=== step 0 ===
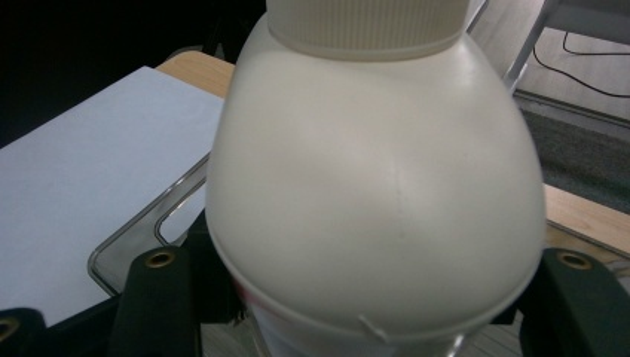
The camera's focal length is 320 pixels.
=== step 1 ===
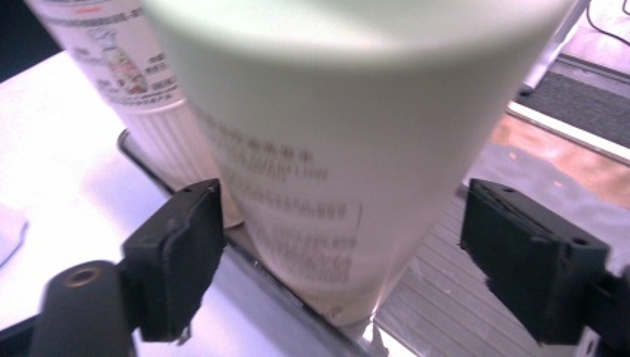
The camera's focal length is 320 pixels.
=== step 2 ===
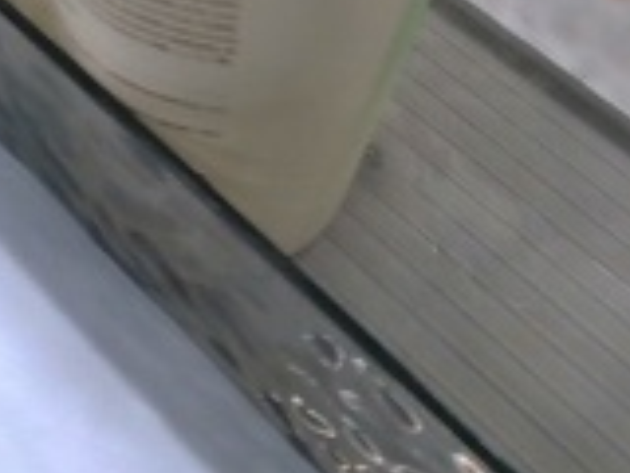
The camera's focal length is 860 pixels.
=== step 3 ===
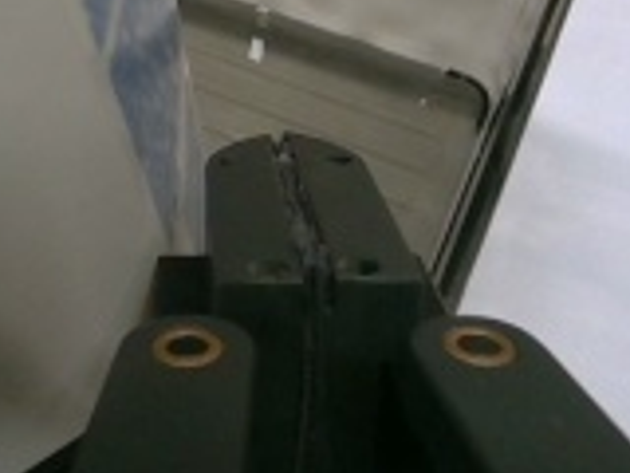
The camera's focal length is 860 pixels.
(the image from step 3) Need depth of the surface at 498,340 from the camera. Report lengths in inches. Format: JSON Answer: {"answer_in": 3}
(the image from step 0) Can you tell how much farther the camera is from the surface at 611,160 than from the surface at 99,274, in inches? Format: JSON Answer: {"answer_in": 38}
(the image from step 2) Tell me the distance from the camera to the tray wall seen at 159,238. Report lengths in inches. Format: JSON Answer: {"answer_in": 7}
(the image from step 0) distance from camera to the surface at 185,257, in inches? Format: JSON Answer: {"answer_in": 3}
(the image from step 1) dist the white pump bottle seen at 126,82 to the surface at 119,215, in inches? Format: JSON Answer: {"answer_in": 6}
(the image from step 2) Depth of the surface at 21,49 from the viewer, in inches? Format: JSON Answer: {"answer_in": 7}
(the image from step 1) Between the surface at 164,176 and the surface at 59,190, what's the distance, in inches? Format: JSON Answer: {"answer_in": 6}
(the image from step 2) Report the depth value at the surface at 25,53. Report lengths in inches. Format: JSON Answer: {"answer_in": 7}
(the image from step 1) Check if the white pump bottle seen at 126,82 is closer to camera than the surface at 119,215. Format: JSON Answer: {"answer": true}
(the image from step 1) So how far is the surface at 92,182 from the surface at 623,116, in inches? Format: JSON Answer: {"answer_in": 59}
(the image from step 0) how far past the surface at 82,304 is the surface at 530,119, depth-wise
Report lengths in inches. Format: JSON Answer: {"answer_in": 41}
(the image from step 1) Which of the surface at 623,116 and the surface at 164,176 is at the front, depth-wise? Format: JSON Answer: {"answer": "surface at 164,176"}
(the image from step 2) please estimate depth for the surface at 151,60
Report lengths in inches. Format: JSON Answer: {"answer_in": 6}
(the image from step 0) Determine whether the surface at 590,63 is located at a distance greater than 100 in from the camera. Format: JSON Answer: {"answer": false}
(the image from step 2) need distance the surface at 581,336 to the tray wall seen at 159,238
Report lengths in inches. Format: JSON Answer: {"answer_in": 5}
